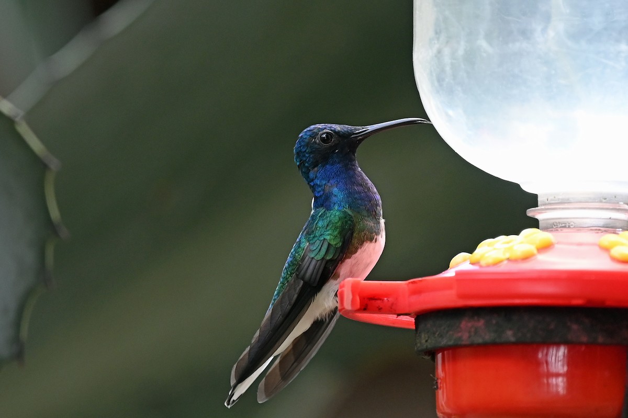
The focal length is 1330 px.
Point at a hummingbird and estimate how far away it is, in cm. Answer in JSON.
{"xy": [317, 256], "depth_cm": 33.3}
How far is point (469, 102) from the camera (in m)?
0.303
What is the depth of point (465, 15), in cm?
29.4
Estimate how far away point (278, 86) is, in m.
0.390
